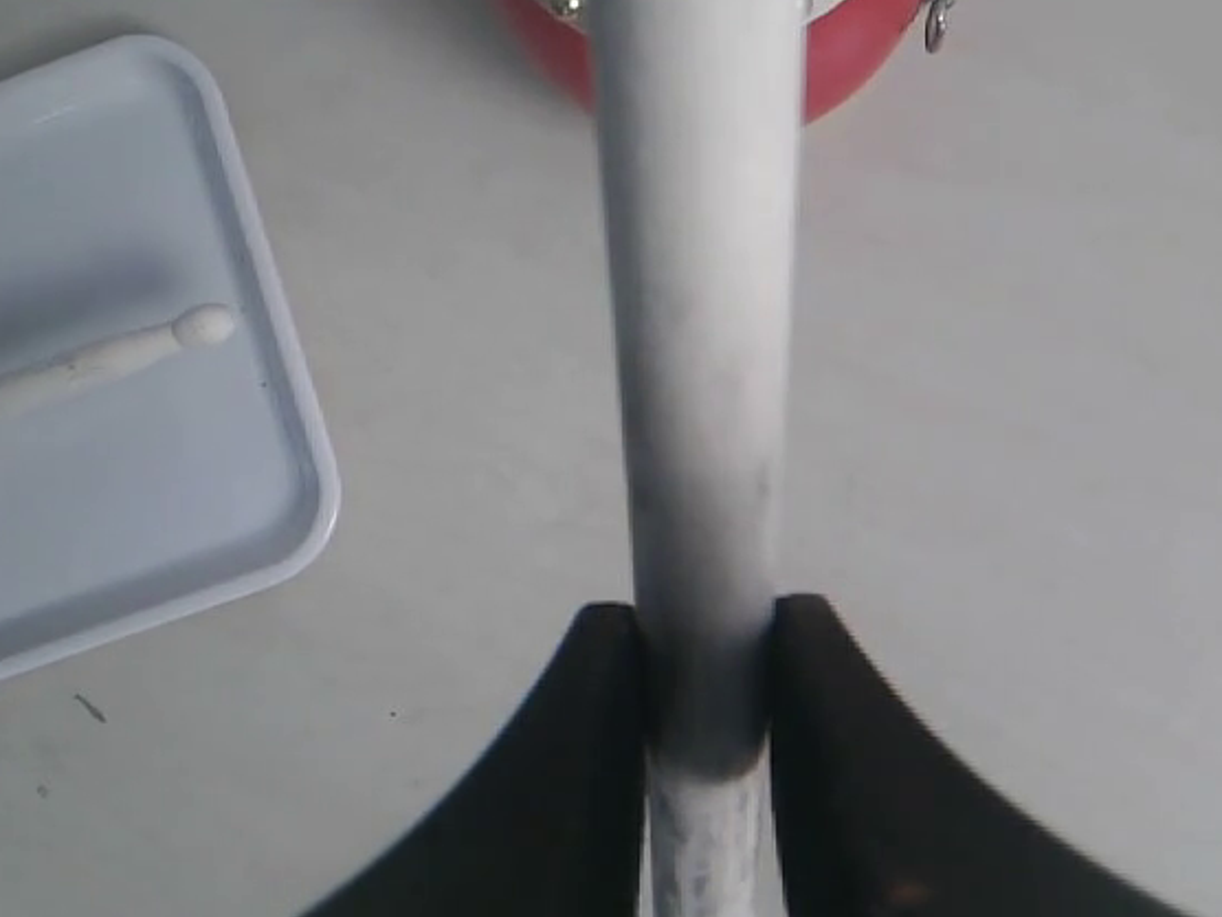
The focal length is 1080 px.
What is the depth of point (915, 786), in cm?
7.9
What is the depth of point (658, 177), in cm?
7.7
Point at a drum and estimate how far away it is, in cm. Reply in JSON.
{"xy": [864, 62], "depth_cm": 30.8}
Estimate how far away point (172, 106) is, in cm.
38.2
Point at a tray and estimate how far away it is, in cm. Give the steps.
Position in the image: (115, 493)
Opposite edges: (162, 40), (162, 623)
Apparent size = 623 - 40 = 583 px
Physical size ≈ 19.9 cm
Depth = focal length * physical size / apparent size = 1080 * 19.9 / 583 = 36.9 cm
